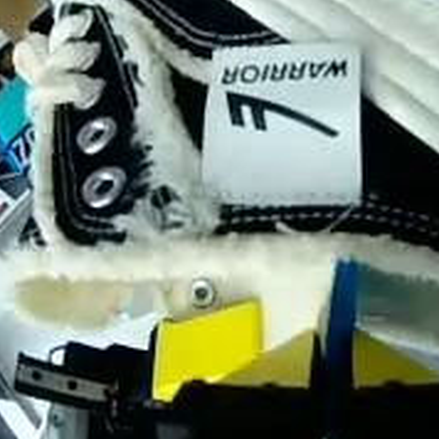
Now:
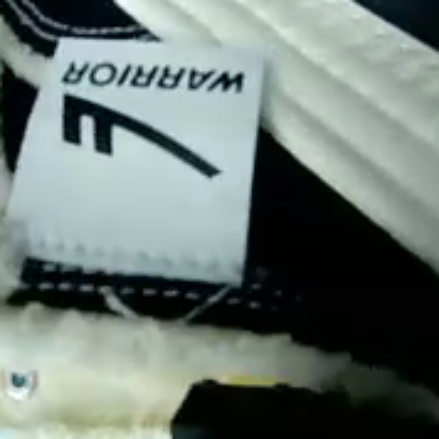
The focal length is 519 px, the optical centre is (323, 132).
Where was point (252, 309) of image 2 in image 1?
[368, 220]
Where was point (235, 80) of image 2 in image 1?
[341, 66]
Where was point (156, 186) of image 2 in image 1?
[298, 147]
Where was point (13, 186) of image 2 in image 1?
[203, 159]
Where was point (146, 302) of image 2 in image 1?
[301, 222]
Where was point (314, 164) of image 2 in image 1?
[404, 121]
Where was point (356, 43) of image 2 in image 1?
[428, 22]
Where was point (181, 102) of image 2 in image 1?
[306, 87]
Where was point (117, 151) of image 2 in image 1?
[269, 128]
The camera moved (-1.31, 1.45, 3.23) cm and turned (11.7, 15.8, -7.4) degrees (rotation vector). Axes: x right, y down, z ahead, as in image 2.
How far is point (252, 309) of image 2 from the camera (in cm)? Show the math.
Match in image 1: (368, 220)
Lens distortion: too large to triangulate
Estimated depth ≈ 6.1 cm
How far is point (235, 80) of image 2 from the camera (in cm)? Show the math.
Match in image 1: (341, 66)
Lens distortion: small
Corrected for the turn = (341, 66) rotated by (-11.7, -15.8, 7.4) degrees = (197, 166)
Parallax in y = 166 - 80 = 86 px
Pixels from centre = 166 - 132 = 34 px
Depth = (focal length · move down - pixels from centre · move ahead) / parallax = (519 · 1.45 - 34 · 3.23) / 86 = (752.55 - 109.82) / 86 = 642.73 / 86 = 7.5 cm
